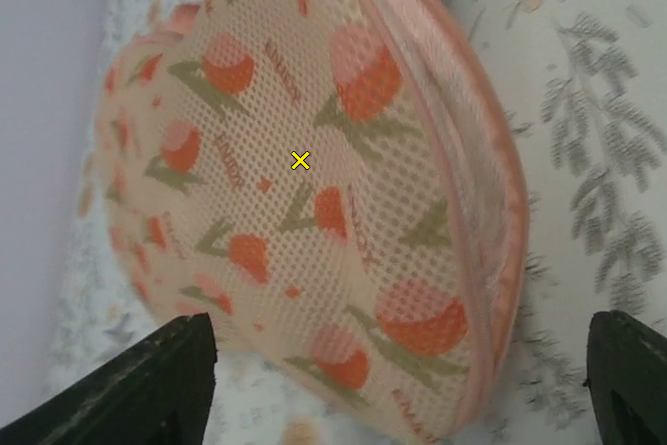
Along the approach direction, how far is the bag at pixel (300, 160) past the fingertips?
7.8cm
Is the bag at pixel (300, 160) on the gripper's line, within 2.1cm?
no
